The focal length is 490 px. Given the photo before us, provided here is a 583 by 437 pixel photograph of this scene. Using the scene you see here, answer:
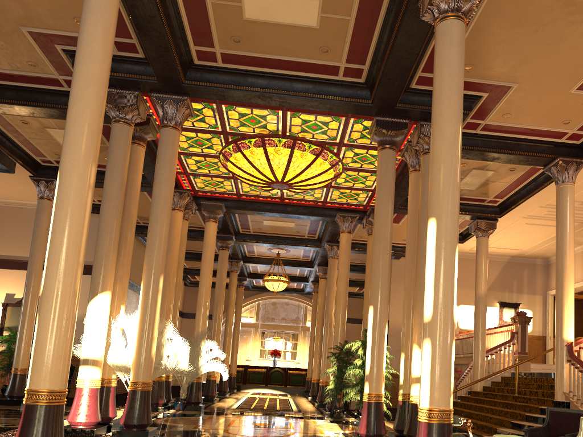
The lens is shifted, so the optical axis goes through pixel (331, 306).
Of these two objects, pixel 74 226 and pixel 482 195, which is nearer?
pixel 74 226

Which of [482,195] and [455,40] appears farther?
[482,195]

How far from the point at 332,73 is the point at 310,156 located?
2.71 meters

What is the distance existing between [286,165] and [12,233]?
10875mm

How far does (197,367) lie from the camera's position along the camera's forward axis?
13.3 m

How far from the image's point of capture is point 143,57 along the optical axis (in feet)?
26.7

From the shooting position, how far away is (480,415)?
1114cm

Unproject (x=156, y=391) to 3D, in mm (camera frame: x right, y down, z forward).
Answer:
(-4430, 2181, 12674)

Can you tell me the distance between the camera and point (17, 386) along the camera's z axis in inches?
487

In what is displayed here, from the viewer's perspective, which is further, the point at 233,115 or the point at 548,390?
the point at 548,390

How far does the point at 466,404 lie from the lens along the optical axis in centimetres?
1280

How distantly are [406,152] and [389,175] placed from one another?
1.42 meters

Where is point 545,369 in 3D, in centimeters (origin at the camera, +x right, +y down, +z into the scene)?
(639, 185, 1467)

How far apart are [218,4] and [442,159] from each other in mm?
4066

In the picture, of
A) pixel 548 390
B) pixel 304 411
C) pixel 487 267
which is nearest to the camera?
pixel 548 390

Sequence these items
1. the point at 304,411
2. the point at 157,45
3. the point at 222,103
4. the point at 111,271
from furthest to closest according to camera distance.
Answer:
1. the point at 304,411
2. the point at 222,103
3. the point at 111,271
4. the point at 157,45

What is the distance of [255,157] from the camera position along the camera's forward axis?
430 inches

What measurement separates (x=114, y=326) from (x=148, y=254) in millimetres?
1448

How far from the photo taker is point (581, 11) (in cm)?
664

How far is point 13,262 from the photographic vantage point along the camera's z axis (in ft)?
53.1

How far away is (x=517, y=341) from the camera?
1433 cm

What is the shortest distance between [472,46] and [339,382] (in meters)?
8.32

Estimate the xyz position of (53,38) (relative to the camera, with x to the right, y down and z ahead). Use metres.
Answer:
(-4.42, -4.22, 7.80)
